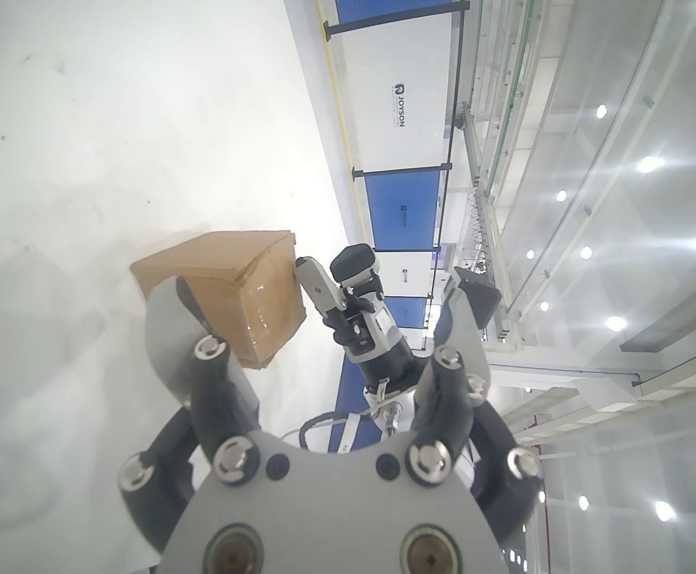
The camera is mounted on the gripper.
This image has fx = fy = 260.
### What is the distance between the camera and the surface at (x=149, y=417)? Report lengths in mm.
179mm.

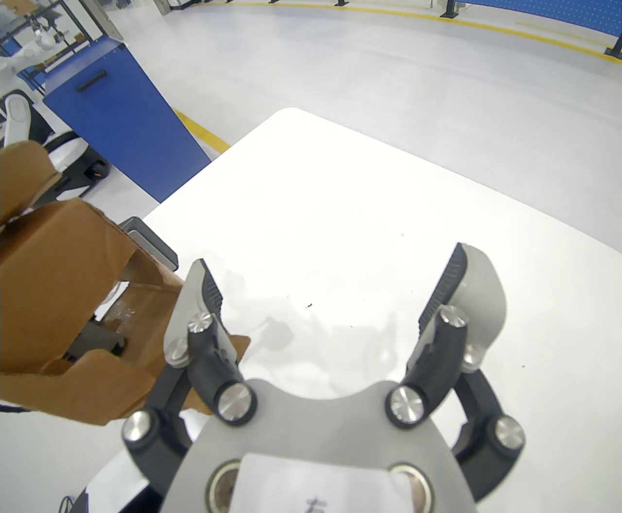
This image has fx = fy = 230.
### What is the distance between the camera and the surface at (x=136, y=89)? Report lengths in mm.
1017mm.

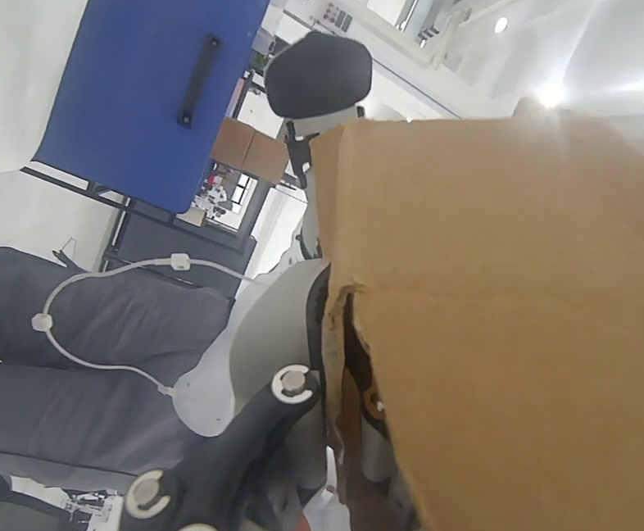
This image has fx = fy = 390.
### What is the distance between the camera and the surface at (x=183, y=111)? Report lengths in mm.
627mm.

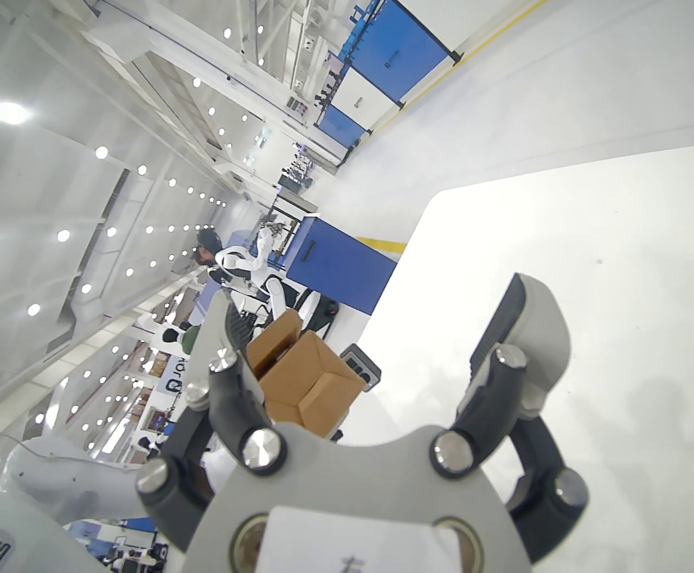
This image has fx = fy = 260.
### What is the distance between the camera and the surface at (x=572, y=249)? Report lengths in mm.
404mm.

